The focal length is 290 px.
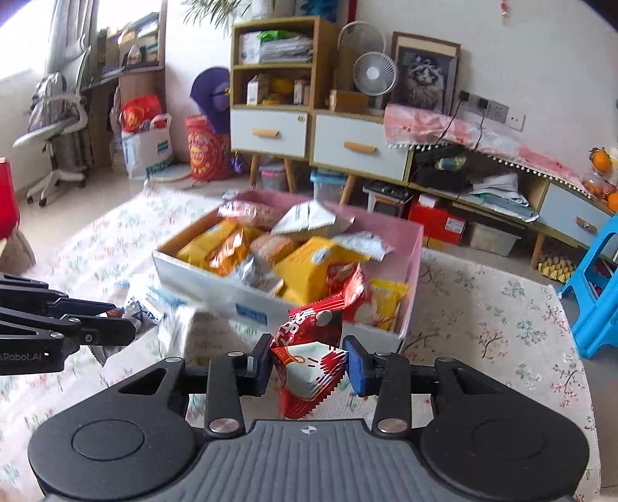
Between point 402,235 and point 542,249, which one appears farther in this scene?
point 542,249

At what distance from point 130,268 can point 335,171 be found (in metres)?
1.002

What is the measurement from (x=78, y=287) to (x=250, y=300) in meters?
0.253

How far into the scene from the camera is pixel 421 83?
0.945 m

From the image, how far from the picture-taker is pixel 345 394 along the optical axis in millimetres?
208

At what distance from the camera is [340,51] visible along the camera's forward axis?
0.897m

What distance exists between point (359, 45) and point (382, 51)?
0.101m

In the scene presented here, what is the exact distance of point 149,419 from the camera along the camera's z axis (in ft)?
0.171

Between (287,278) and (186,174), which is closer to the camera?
(287,278)

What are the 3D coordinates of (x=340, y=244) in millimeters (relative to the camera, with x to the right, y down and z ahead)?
(32, -31, 308)

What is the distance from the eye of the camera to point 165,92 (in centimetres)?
142.8

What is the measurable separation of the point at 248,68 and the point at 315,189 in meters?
0.619

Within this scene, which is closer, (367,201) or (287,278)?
(287,278)

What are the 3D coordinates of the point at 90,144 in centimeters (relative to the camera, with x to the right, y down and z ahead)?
(-171.9, -100.9, 158.5)

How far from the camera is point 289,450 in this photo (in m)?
0.049

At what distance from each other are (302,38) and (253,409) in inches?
46.06

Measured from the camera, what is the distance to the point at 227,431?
0.054 m

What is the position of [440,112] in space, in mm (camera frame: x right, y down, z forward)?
(550, -682, 988)

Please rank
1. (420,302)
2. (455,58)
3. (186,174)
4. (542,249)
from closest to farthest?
1. (420,302)
2. (455,58)
3. (542,249)
4. (186,174)

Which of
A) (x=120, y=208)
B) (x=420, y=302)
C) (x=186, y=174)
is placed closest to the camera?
(x=420, y=302)

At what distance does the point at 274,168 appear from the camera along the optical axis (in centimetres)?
123.0

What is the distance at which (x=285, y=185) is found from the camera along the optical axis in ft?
4.166

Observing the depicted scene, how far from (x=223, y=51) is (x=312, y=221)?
146.3cm
